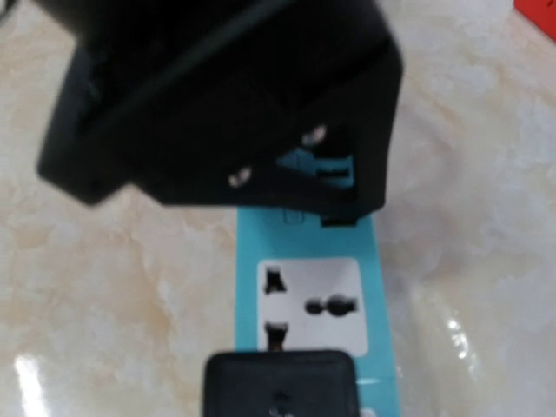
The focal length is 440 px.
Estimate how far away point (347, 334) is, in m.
0.132
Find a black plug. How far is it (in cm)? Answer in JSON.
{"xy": [280, 382], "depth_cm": 6.7}
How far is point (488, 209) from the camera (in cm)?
19.2
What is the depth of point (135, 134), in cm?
6.9
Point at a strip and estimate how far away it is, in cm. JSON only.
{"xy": [295, 239], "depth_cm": 15.1}
